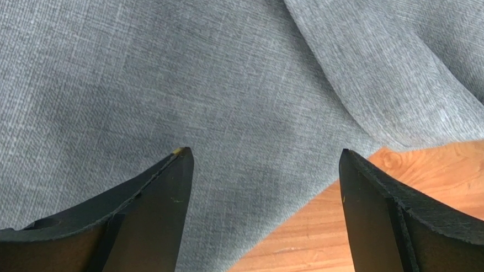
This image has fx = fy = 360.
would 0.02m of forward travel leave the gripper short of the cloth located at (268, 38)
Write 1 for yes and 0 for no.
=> 1
